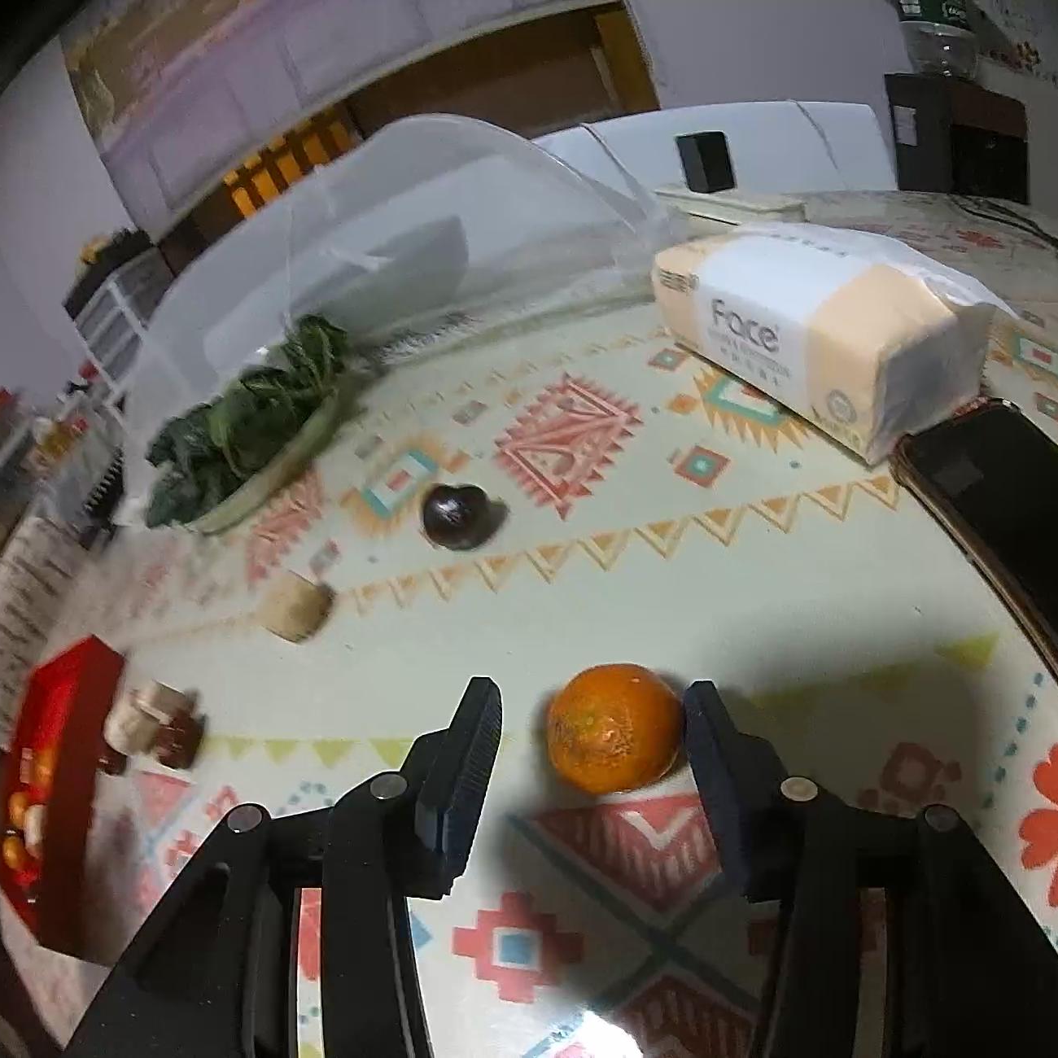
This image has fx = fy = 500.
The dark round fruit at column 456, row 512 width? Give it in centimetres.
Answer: 2.8 cm.
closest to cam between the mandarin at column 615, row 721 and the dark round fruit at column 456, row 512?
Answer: The mandarin.
